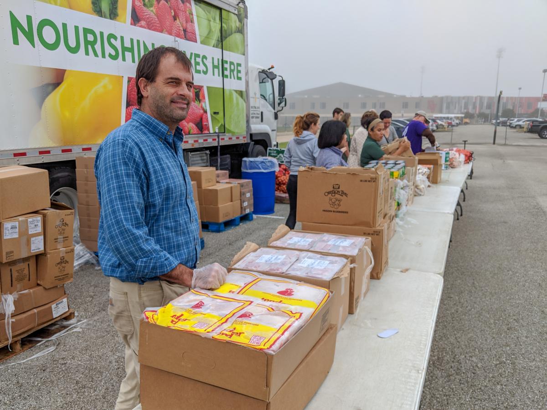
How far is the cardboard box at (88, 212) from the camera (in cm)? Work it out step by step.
Edge pixels: (77, 210), (99, 211)
Real span: about 26.2 cm
Apparent span = sqrt((99 - 77)^2 + (211 - 210)^2) = 22 px
Focal length: about 410 px
Distance from the camera = focal length * real span / apparent span = 410 * 26.2 / 22 = 488.3 cm
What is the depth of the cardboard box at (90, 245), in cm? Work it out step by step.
Edge pixels: (81, 242), (97, 244)
Real span: about 20.3 cm
Apparent span = sqrt((97 - 81)^2 + (244 - 242)^2) = 16 px
Distance from the camera = focal length * real span / apparent span = 410 * 20.3 / 16 = 520.2 cm
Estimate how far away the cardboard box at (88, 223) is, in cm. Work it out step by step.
Edge pixels: (79, 222), (99, 223)
Real span: about 23.9 cm
Apparent span = sqrt((99 - 79)^2 + (223 - 222)^2) = 20 px
Distance from the camera = focal length * real span / apparent span = 410 * 23.9 / 20 = 489.9 cm
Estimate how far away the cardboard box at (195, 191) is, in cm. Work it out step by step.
Edge pixels: (193, 181), (196, 202)
Real span: about 29.7 cm
Apparent span = sqrt((196 - 193)^2 + (202 - 181)^2) = 21 px
Distance from the camera = focal length * real span / apparent span = 410 * 29.7 / 21 = 579.9 cm
